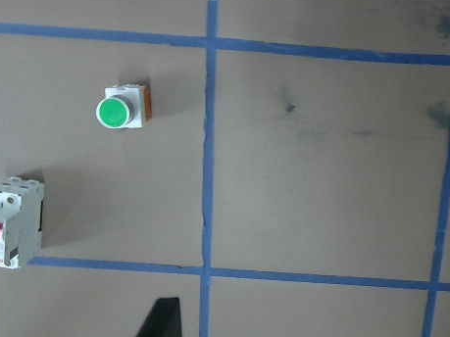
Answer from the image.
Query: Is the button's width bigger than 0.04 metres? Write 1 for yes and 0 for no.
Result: 0
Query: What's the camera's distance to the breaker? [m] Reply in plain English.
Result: Its depth is about 0.402 metres.
